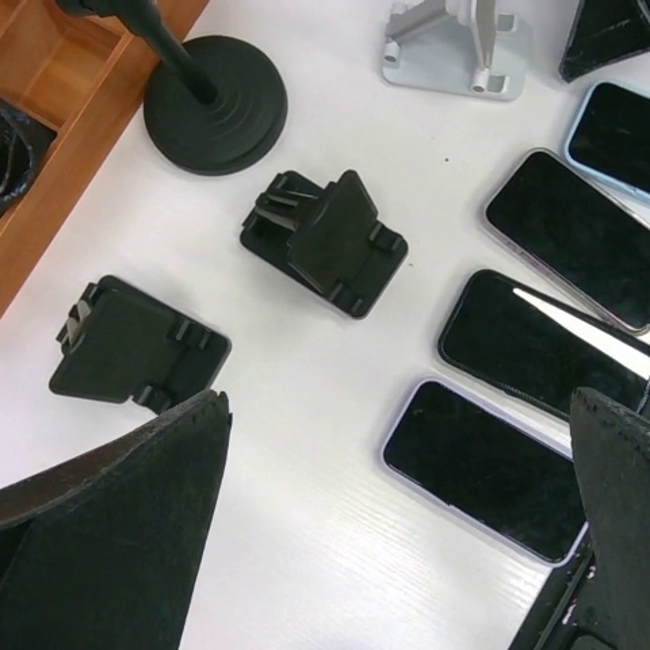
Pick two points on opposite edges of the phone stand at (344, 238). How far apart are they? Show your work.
Real size ≈ 10.6 cm
Edges: (268, 189), (394, 271)
Size in pixels = √((394 - 268)² + (271 - 189)²) = 150 px
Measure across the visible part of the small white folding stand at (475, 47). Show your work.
Real size ≈ 11.3 cm
Edges: (385, 34), (529, 55)
Size in pixels = √((529 - 385)² + (55 - 34)²) = 146 px
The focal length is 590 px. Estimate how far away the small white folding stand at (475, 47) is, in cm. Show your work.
Distance = focal length · real size / size in pixels = 590 · 11.3 / 146 = 45.7 cm
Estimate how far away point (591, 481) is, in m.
0.130
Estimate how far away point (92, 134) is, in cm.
43.4
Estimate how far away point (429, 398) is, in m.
0.414
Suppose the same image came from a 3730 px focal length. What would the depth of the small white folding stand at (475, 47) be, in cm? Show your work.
Distance = focal length · real size / size in pixels = 3730 · 11.3 / 146 = 288.7 cm
